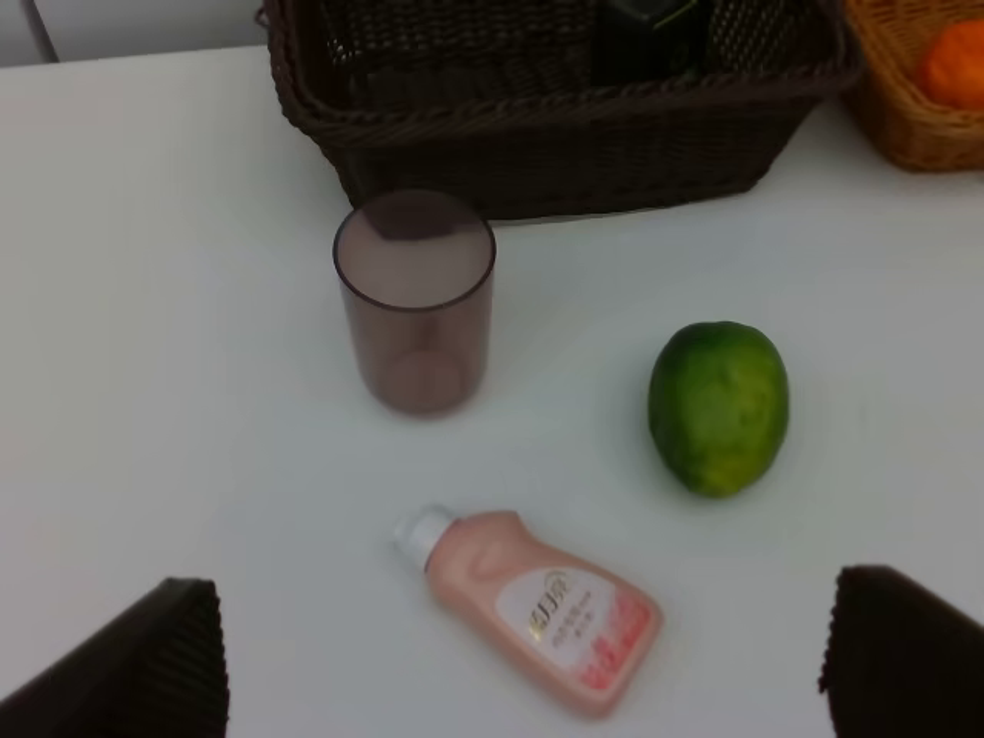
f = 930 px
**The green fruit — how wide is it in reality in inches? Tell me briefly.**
Somewhere near 2.5 in.

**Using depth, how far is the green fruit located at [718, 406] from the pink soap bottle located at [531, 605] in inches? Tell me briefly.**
4.6 in

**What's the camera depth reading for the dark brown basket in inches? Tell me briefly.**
Maybe 18.7 in.

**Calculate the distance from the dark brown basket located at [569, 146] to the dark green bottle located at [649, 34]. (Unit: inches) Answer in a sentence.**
They're about 3.2 in apart.

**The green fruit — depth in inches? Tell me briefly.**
Around 16.0 in.

